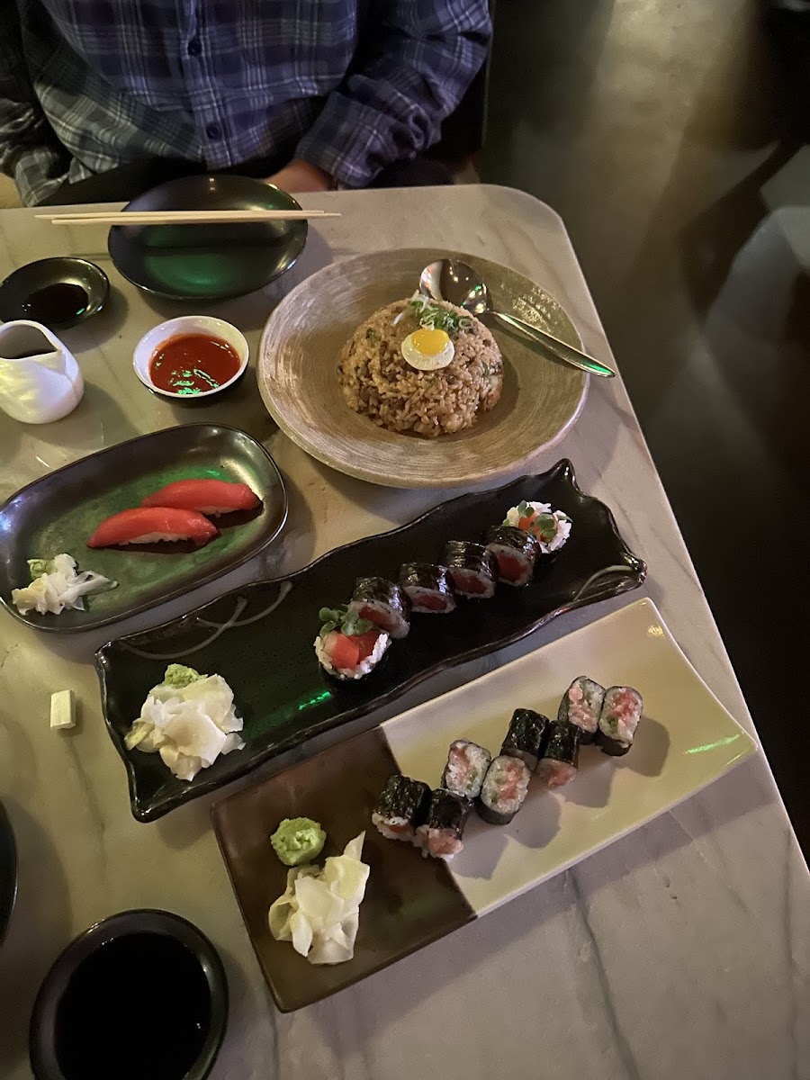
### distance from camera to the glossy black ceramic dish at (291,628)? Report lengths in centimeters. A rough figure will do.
about 56 centimeters

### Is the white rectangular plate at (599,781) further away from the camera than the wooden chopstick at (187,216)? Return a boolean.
false

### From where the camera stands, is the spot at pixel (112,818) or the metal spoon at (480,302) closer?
the spot at pixel (112,818)

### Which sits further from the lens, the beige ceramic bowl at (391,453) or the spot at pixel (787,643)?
the spot at pixel (787,643)

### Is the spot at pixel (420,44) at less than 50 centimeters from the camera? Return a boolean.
false

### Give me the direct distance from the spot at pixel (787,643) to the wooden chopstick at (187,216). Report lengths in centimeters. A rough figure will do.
about 71 centimeters

